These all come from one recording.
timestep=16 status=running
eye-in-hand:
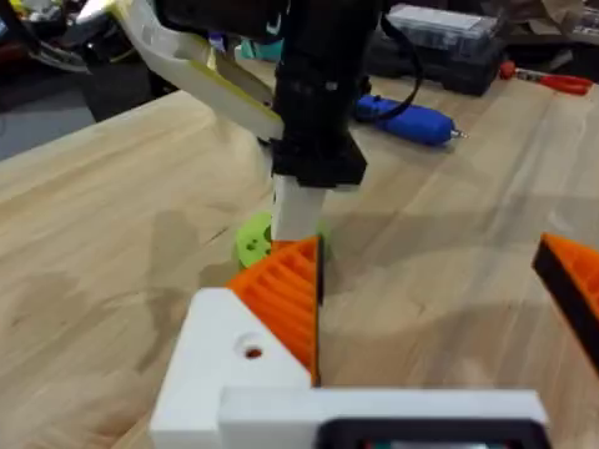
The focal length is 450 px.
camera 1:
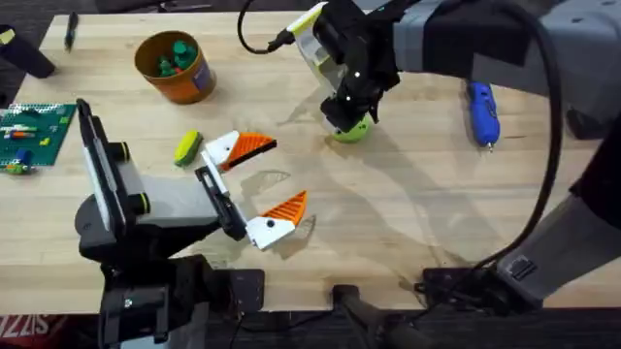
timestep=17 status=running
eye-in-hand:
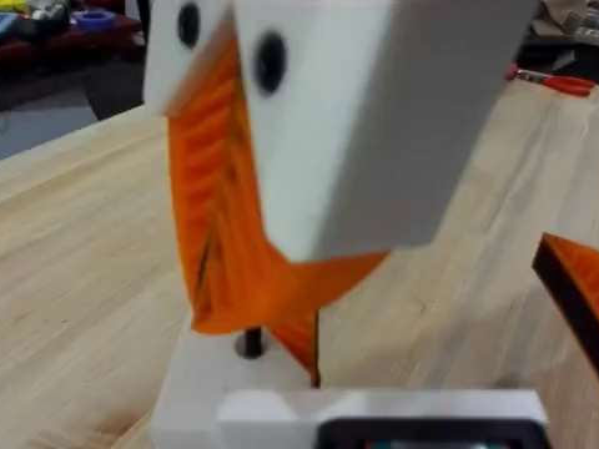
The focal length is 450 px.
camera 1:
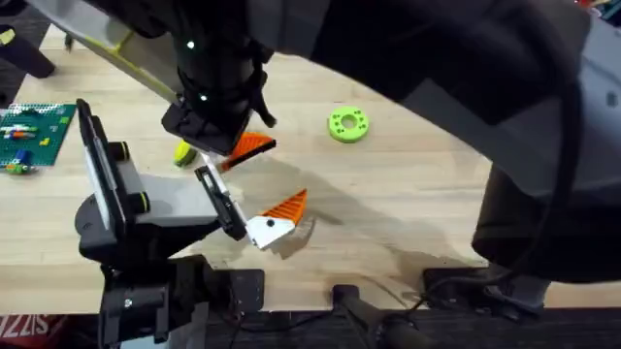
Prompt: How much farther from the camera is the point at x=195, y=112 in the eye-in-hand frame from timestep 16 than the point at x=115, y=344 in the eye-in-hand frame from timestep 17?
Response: 13.6 in

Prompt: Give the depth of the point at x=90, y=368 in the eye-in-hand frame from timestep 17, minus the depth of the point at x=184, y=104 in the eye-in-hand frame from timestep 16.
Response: -15.3 in

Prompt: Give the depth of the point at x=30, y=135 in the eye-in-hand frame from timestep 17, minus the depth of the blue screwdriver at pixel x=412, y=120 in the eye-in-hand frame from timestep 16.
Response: 29.9 in

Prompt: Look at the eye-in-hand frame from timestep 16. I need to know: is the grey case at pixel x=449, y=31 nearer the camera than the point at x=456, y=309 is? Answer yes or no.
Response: no

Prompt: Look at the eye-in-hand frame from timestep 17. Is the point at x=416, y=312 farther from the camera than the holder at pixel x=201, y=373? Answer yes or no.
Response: yes

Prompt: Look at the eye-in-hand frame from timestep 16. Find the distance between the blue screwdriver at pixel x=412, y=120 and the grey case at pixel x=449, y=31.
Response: 10.2 in

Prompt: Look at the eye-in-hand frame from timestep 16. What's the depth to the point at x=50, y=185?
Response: 21.1 in

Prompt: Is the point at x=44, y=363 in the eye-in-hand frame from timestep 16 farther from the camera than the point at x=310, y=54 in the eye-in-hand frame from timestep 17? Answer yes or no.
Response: yes

